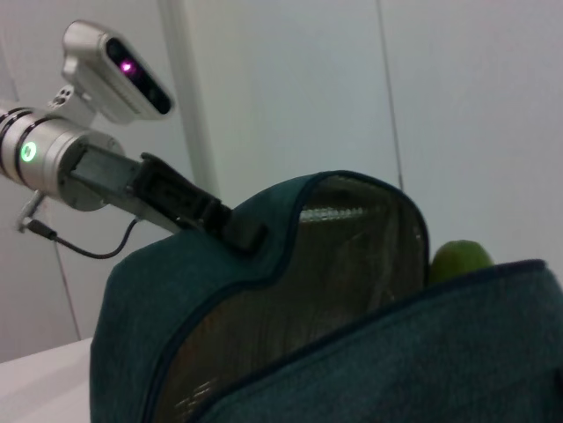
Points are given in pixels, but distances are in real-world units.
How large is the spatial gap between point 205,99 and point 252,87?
30.8cm

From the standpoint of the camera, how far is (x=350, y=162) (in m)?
0.720

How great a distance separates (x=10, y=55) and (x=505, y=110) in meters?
1.190

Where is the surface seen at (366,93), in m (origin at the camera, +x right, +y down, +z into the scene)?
(0.096, -0.145, 0.649)

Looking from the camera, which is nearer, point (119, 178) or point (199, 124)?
point (119, 178)

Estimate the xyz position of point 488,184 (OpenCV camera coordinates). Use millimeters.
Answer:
(191, -27, 509)

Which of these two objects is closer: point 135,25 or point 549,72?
point 549,72

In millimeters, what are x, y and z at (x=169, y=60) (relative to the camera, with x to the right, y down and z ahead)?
(-292, -377, 1324)

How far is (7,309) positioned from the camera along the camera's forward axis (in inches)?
53.80

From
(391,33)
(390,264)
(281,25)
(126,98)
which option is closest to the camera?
(390,264)

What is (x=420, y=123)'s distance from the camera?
0.573m

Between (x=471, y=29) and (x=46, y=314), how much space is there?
128.2 cm

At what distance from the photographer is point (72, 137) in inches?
14.09

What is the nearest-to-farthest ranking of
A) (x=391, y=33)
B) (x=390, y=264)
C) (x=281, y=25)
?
(x=390, y=264), (x=391, y=33), (x=281, y=25)

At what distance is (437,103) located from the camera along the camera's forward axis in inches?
21.32

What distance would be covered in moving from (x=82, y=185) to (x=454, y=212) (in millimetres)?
372

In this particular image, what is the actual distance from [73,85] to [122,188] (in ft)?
0.405

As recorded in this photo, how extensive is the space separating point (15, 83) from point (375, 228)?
4.034 ft

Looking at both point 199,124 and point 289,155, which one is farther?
point 199,124

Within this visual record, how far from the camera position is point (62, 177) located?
0.354 metres

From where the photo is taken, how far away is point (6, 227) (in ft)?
4.397

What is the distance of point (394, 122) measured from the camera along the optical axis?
612 mm

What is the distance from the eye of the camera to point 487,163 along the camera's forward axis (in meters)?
0.503
